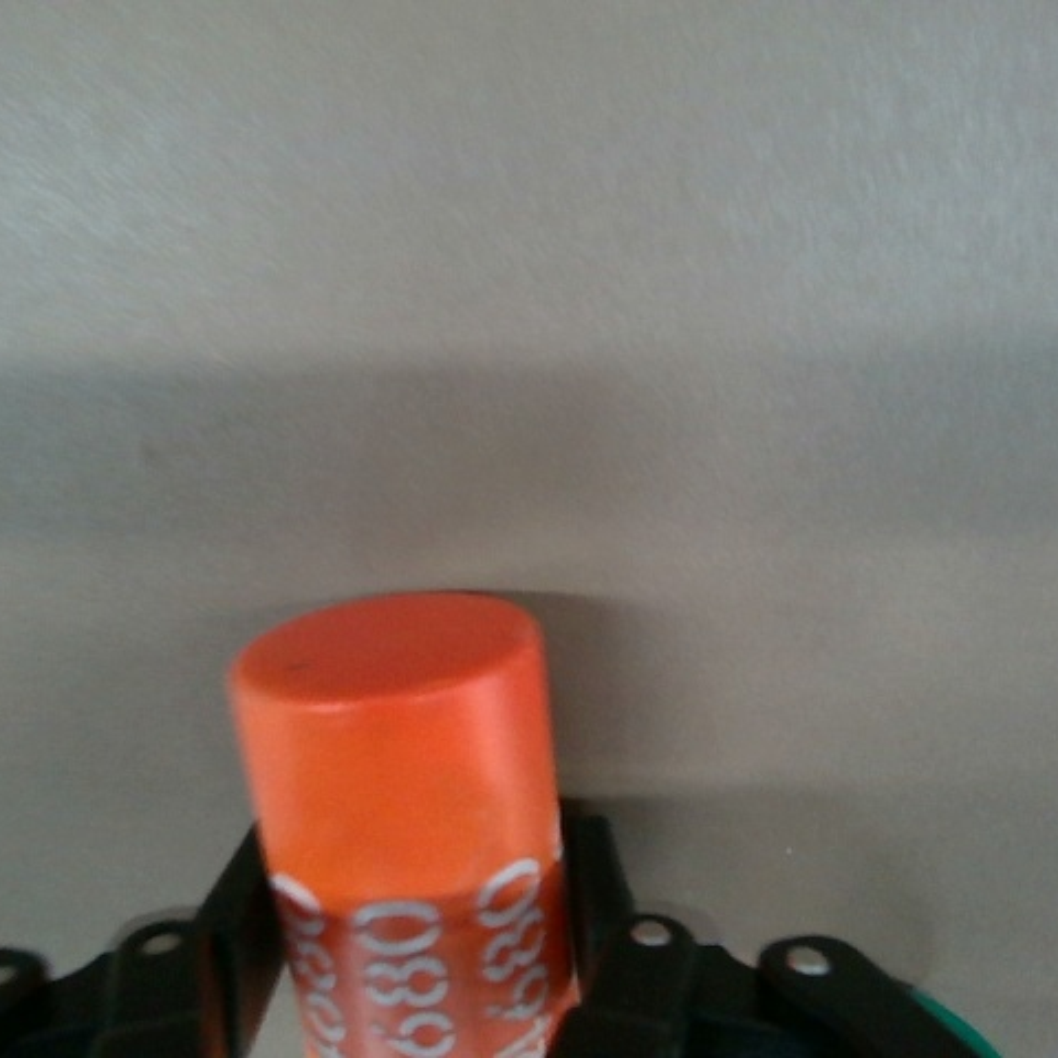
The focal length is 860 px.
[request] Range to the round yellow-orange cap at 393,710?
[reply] 11.3 centimetres
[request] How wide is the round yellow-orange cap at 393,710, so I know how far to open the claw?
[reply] 4.5 centimetres
